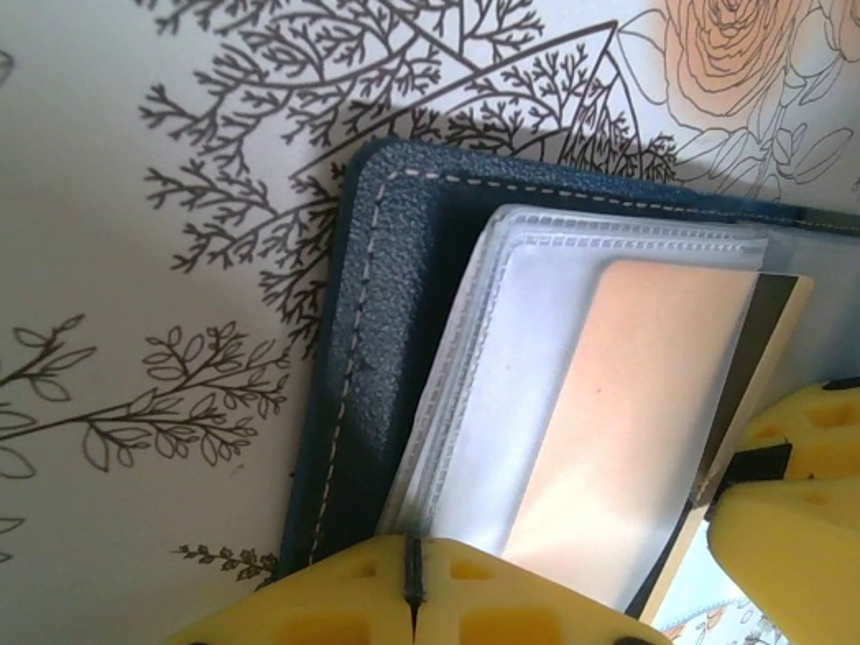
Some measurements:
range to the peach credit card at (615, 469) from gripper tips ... 3.7 cm
